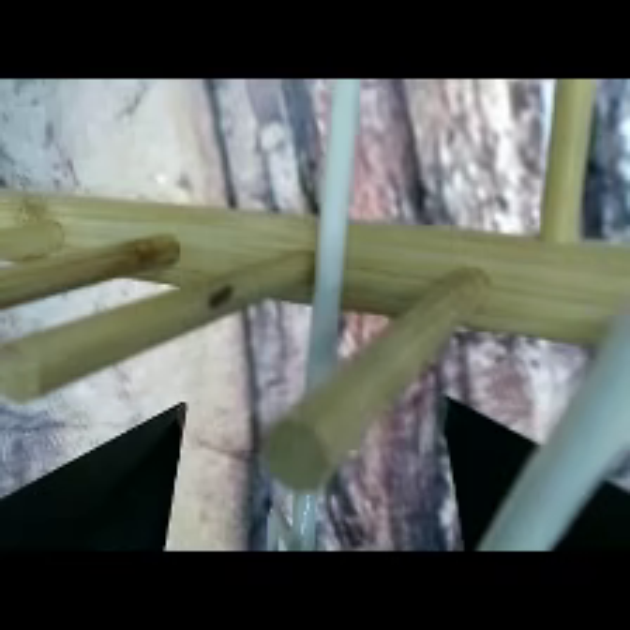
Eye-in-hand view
Can you tell how far pixel (442, 389) is from the camera? Measure in centimetres. Tell me briefly. -> Estimated at 18.2 centimeters.
Kindly provide the distance between pixel (490, 201) and pixel (209, 434). Measure in centimetres. Tell me briefly. -> ~11.5 centimeters
Say how far pixel (442, 389) is from pixel (513, 412). Measure in centimetres. Tell me briefly. -> It's about 1.9 centimeters.
Verify: pixel (18, 468) has smaller depth from the camera than pixel (220, 437). True or false? -> false
Tell me how far into the scene pixel (513, 412) sits, measured from the camera. Measure in centimetres. Tell me briefly. -> Maybe 17.5 centimeters.
